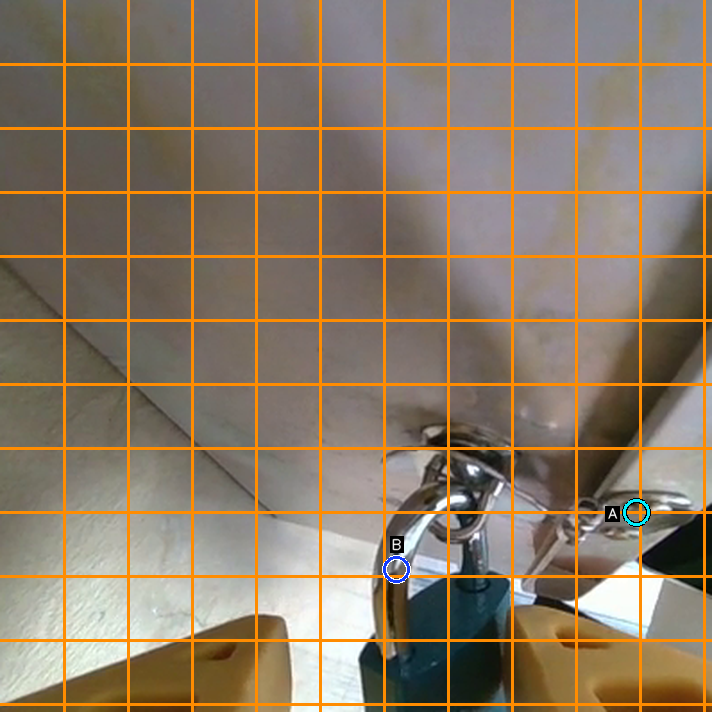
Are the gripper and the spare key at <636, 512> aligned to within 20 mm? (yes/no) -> no
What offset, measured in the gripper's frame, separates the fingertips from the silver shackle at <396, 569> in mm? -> 1 mm right, 14 mm up, 3 mm back
